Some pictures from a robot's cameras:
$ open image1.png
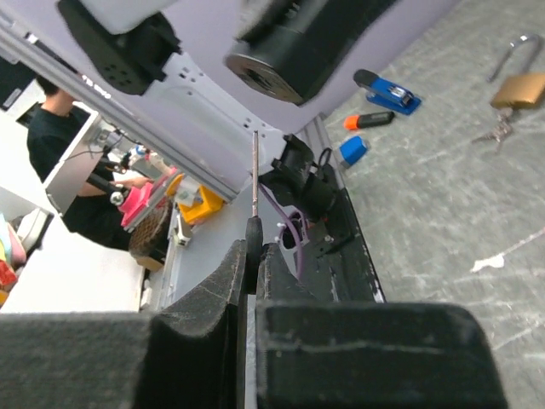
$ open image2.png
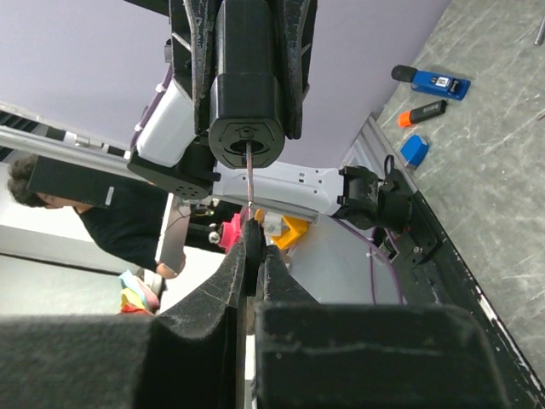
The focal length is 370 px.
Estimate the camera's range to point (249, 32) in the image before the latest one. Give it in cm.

14.1cm

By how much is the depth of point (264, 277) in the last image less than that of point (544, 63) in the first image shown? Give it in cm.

37.1cm

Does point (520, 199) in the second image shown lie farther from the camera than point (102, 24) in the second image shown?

no

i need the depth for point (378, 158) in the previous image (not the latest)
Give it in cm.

61.5cm

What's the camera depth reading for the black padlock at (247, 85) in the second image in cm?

12.5cm

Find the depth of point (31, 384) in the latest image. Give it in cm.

2.9cm

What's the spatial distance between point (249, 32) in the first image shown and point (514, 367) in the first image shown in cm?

35.2cm

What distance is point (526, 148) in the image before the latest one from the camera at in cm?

42.5cm

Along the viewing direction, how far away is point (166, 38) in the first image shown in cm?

45.0cm

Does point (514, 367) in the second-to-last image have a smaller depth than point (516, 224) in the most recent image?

yes

